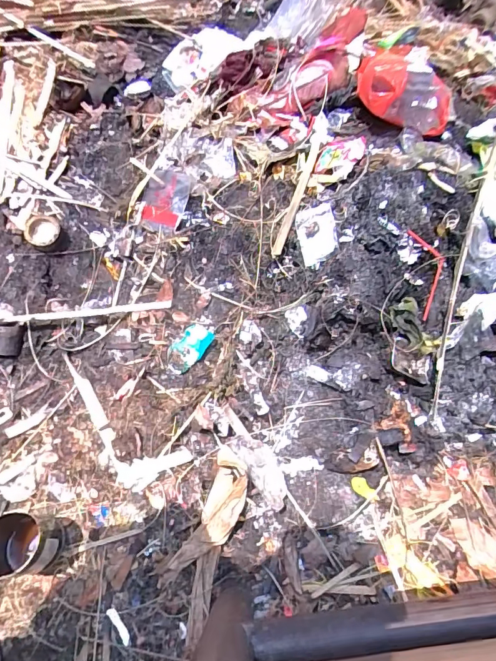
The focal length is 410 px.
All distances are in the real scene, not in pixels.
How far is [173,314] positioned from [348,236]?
0.434 metres

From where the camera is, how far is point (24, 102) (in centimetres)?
133.9

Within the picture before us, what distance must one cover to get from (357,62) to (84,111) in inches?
34.06

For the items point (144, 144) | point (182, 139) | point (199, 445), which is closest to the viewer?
point (199, 445)

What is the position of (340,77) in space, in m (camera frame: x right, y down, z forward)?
(0.244, -0.667, 1.090)

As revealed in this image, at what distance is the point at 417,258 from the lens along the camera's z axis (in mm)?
893

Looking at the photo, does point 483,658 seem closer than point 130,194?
Yes

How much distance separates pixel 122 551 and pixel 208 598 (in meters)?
0.193

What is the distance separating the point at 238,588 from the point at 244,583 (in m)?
0.013

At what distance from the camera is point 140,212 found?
1078 mm

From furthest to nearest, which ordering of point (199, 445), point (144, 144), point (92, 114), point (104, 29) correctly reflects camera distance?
1. point (104, 29)
2. point (92, 114)
3. point (144, 144)
4. point (199, 445)

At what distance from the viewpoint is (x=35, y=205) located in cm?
113.5

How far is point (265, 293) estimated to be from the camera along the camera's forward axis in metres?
0.951

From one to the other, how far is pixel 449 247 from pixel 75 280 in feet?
3.002

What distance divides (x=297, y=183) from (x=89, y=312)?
592mm

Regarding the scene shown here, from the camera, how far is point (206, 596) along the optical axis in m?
0.753

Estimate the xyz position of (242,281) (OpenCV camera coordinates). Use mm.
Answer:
(-12, -113, 954)

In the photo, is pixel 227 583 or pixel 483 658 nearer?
pixel 483 658

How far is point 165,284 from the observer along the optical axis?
0.992 m

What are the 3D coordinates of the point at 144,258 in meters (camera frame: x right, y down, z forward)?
(-0.259, -0.181, 1.036)

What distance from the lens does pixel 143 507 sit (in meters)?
0.841

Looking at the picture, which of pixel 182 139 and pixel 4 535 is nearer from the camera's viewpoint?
pixel 4 535

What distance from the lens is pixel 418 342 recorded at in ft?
2.890
